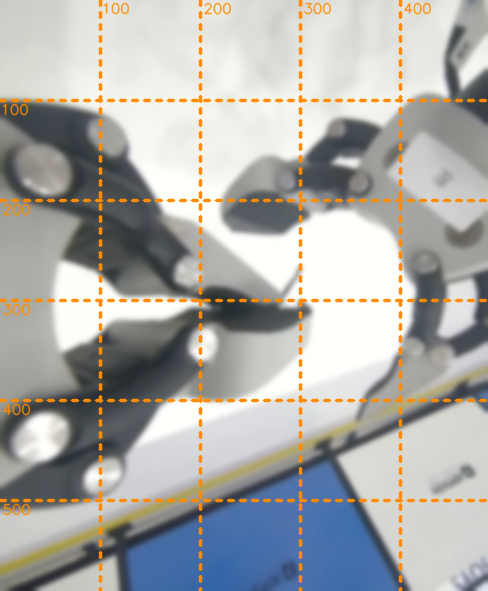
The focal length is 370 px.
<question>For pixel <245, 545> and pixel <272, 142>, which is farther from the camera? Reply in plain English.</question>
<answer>I think pixel <245, 545>.</answer>
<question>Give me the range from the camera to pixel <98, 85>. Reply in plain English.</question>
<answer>Looks like 24.6 centimetres.</answer>
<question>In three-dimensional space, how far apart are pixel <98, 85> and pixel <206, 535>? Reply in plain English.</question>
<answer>Best guess: 227.2 centimetres.</answer>
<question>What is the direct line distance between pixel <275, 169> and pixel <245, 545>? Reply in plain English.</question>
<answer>Best guess: 226.8 centimetres.</answer>
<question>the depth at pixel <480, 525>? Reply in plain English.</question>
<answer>I'd estimate 189.2 centimetres.</answer>
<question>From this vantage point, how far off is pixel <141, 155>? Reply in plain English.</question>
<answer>That's 28.1 centimetres.</answer>
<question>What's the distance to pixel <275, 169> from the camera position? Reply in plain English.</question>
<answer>Its depth is about 16.4 centimetres.</answer>
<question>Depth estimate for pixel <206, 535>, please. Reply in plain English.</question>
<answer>Somewhere near 193.7 centimetres.</answer>
